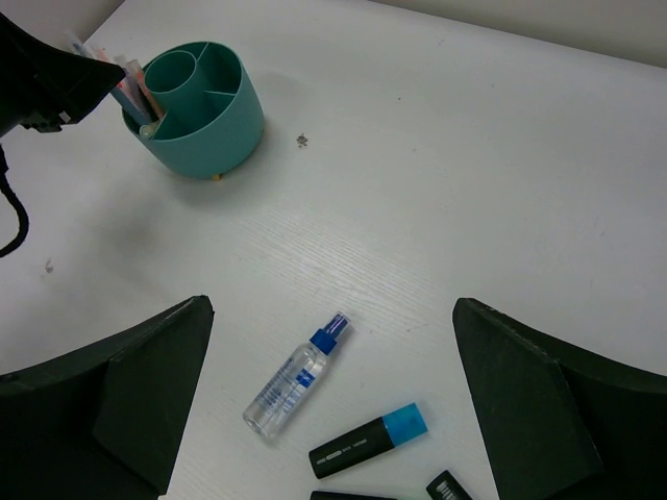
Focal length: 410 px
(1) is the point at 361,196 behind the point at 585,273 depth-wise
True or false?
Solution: True.
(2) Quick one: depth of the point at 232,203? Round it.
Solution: 50 cm.
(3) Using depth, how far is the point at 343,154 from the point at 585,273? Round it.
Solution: 29 cm.
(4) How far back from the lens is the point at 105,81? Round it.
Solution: 38 cm.
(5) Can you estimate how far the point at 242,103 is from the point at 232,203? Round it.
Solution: 12 cm.
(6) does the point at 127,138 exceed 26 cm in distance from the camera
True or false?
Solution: True.
